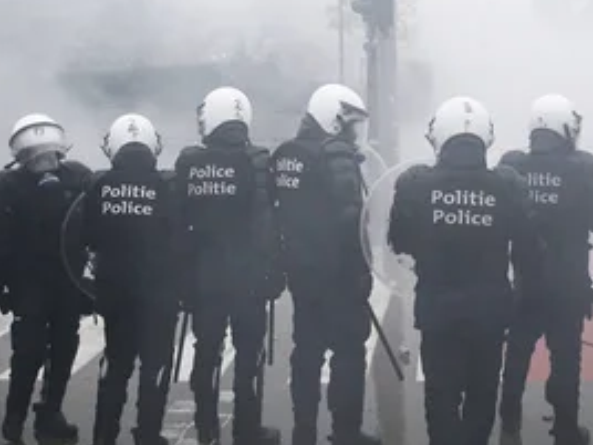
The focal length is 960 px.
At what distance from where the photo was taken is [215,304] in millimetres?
4088

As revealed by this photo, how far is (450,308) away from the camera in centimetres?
343

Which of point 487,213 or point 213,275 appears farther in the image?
point 213,275

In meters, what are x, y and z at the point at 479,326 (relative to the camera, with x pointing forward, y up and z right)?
(3.42, -0.37, 0.66)

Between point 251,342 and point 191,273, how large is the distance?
39 centimetres

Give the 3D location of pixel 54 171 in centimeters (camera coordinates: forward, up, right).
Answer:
(436, 23, -107)

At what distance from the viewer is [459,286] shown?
11.3ft

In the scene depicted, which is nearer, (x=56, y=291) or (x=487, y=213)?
(x=487, y=213)

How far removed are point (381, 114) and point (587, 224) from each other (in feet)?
21.2

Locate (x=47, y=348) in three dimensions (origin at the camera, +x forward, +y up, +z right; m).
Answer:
(4.57, -0.58, -1.14)

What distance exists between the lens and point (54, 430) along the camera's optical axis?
4.43 metres

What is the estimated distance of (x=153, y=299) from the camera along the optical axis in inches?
162

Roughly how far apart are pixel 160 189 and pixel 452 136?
129 centimetres

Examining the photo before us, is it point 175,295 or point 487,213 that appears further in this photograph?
point 175,295

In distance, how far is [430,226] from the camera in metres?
3.44

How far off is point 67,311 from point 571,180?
2.32m

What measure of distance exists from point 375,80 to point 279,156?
5.38m

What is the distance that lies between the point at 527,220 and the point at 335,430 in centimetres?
122

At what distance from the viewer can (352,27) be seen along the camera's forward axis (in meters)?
19.8

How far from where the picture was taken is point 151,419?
4.10 metres

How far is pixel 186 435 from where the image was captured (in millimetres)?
4422
